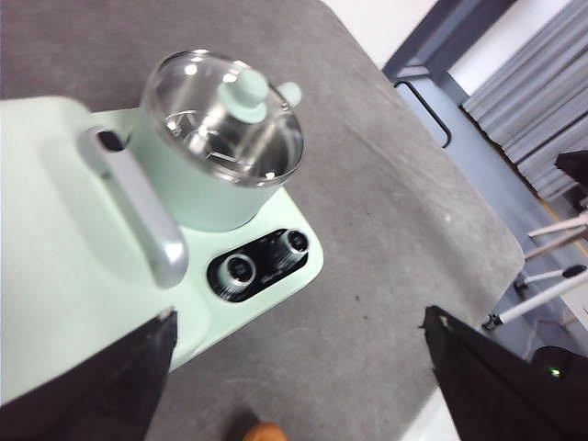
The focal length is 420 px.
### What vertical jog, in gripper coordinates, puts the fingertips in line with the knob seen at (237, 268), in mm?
down: 108

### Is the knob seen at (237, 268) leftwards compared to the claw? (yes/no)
Yes

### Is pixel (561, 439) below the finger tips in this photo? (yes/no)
Yes

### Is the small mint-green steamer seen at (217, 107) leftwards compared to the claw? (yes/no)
Yes

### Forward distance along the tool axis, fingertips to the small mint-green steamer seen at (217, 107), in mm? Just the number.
293

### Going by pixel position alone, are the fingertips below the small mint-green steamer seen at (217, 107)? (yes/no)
Yes

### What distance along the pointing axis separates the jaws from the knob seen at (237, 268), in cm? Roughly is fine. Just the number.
25

